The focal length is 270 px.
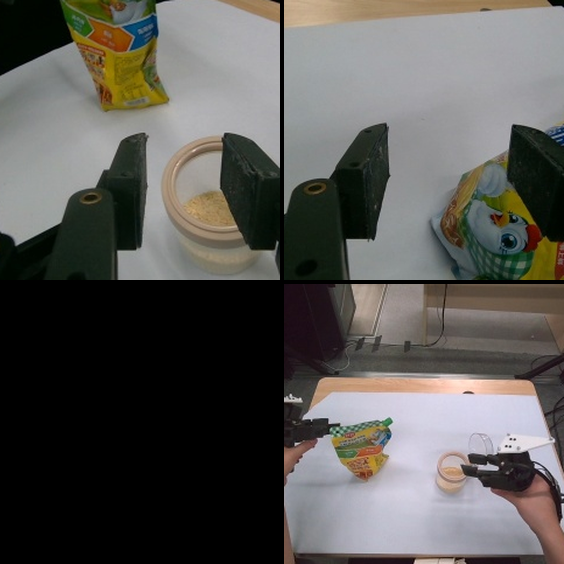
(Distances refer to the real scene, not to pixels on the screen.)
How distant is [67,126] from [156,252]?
0.22 meters

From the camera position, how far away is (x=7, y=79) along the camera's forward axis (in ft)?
1.64

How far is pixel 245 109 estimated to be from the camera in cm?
32.8

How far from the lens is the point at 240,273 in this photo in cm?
21.5

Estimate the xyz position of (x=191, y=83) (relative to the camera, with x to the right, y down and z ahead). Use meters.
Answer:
(0.077, -0.083, 0.384)

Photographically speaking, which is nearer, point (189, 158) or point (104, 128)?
point (189, 158)

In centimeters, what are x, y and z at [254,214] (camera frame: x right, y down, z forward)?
(3.3, 2.2, 7.3)

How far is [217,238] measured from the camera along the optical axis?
151 millimetres

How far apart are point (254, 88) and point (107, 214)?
1.107ft

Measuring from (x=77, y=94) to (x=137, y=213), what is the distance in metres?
0.38

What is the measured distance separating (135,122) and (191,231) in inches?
8.70

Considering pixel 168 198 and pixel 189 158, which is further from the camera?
pixel 189 158

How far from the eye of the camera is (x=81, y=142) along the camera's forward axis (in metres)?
0.36

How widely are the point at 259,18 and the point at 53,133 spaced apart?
0.40 metres

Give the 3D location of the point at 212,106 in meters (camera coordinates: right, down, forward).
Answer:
(0.097, -0.044, 0.345)

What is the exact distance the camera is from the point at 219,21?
0.48 m

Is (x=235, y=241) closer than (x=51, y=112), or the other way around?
(x=235, y=241)

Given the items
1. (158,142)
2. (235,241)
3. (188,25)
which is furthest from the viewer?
(188,25)

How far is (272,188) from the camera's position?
70 millimetres

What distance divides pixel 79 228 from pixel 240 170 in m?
0.05

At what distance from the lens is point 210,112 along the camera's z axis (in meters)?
0.34

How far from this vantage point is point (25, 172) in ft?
1.15

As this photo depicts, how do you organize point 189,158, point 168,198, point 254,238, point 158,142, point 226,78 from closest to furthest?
point 254,238, point 168,198, point 189,158, point 158,142, point 226,78
